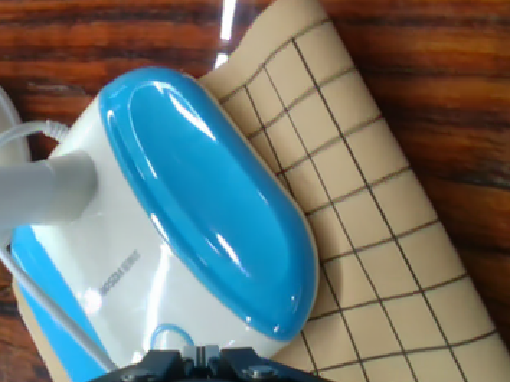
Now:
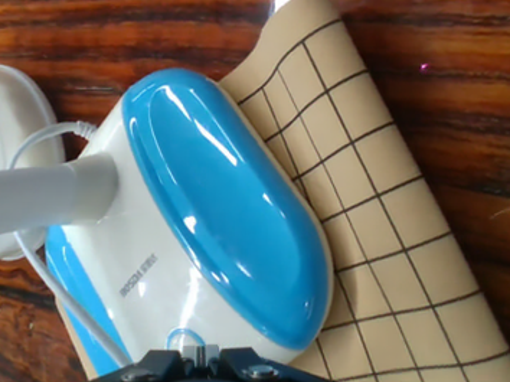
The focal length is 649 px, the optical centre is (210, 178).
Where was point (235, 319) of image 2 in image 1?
[223, 312]
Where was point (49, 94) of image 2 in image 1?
[12, 95]
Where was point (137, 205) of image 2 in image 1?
[117, 204]
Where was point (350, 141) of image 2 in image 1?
[341, 136]
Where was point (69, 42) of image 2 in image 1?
[35, 41]
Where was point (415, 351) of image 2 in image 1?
[402, 335]
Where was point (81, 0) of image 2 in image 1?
out of view
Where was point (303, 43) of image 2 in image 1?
[293, 42]
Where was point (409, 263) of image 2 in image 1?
[399, 250]
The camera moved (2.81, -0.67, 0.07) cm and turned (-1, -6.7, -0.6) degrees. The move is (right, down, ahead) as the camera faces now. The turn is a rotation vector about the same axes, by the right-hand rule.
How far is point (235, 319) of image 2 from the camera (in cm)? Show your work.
Same point in image 1: (223, 312)
Lens distortion: small
With the camera's turn undone = (223, 312) rotated by (1, 6.7, 0.6) degrees = (298, 302)
Shift in x = 298 - 235 = 63 px
Pixels from centre = 298 - 210 = 88 px
Depth = (focal length × move right - pixels from centre × move ahead) / shift = (649 × 2.81 - 88 × 0.07) / 63 = (1823.69 - 6.16) / 63 = 1817.53 / 63 = 28.8 cm
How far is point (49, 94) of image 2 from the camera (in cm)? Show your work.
Same point in image 1: (12, 95)
Lens distortion: small
With the camera's turn undone = (12, 95) rotated by (1, 6.7, 0.6) degrees = (93, 84)
Shift in x = 93 - 49 = 44 px
Pixels from centre = 93 - 210 = -117 px
Depth = (focal length × move right - pixels from centre × move ahead) / shift = (649 × 2.81 - (-117) × 0.07) / 44 = (1823.69 - (-8.19)) / 44 = 1831.88 / 44 = 41.6 cm
